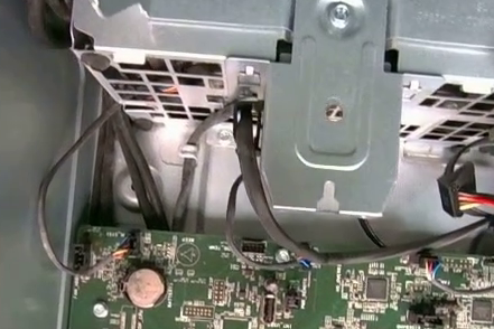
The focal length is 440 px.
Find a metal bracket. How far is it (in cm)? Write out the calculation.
Location: (333, 105)
Edge pixels: (265, 93), (400, 102)
Span in pixels = √((400 - 265)² + (102 - 93)²) = 135 px
True span ≈ 4.8 cm
Depth = focal length · true span / span in pixels = 440 · 4.8 / 135 = 15.6 cm
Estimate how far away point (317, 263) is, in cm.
22.0
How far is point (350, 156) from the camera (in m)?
0.16
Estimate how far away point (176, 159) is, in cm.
25.7
